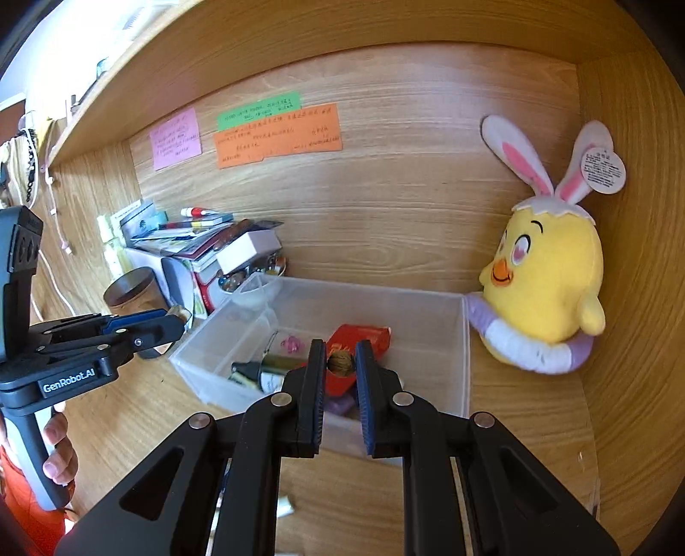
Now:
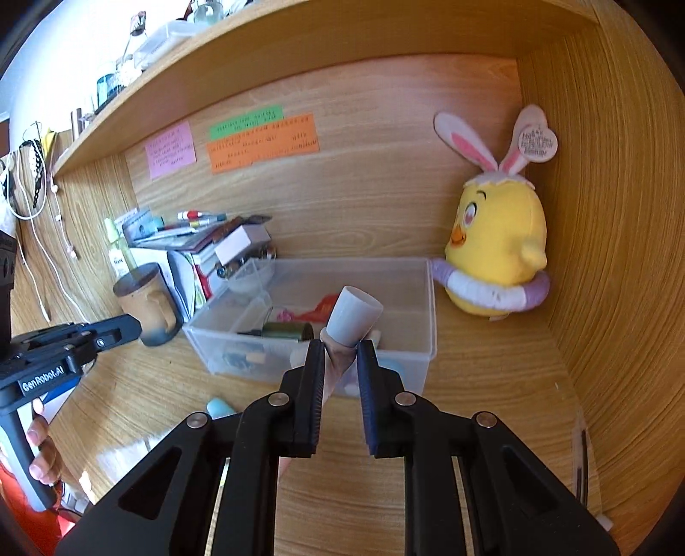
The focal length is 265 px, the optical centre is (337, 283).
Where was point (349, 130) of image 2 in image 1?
[380, 126]
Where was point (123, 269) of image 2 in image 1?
[117, 272]
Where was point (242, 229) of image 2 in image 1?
[248, 236]
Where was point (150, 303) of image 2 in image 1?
hidden
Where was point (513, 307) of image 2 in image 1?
[556, 370]
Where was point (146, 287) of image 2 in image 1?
[138, 297]
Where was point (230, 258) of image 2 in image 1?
[234, 267]
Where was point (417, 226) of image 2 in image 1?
[451, 247]
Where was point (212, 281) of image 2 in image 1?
[213, 292]
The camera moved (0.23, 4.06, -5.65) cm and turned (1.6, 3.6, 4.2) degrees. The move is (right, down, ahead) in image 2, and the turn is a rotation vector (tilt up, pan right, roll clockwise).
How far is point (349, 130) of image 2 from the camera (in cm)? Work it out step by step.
Same point in image 1: (380, 126)
Lens distortion: too large to triangulate
Depth by eye ≈ 34.2 cm
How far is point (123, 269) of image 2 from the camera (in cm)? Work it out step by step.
Same point in image 1: (117, 272)
Lens distortion: too large to triangulate
Depth by eye ≈ 35.1 cm
